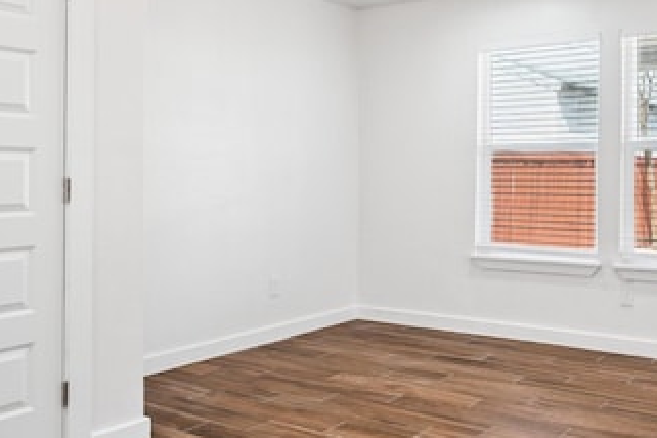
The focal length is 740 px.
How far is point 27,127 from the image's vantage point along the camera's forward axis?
3.08 metres

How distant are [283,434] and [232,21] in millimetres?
2804

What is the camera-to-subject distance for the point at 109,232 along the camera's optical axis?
334cm

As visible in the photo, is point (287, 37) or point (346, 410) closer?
point (346, 410)

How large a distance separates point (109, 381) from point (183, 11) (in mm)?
2416

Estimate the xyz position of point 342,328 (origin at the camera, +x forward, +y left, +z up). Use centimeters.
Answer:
(579, -13, -83)

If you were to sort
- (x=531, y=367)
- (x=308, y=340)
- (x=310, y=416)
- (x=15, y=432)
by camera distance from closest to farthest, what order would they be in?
(x=15, y=432) → (x=310, y=416) → (x=531, y=367) → (x=308, y=340)

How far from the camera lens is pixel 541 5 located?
4.97 m

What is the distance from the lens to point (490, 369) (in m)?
4.47

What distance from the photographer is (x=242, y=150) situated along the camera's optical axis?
5207 millimetres

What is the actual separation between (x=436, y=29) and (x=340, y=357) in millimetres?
2535

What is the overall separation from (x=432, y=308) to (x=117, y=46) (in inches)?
128

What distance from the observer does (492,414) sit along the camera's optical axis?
144 inches

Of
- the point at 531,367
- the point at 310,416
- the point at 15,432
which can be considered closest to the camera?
the point at 15,432

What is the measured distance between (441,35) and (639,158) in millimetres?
1809

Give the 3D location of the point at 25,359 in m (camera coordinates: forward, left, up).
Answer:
(3.16, 1.15, -0.53)

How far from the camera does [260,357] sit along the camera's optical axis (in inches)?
196

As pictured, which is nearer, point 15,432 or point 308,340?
point 15,432

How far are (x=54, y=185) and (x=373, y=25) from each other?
3.42 m

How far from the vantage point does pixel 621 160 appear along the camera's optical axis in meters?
4.66

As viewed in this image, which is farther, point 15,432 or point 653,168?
point 653,168

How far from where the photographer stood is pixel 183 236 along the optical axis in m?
4.84

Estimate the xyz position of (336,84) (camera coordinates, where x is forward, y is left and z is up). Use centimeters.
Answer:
(589, -8, 106)
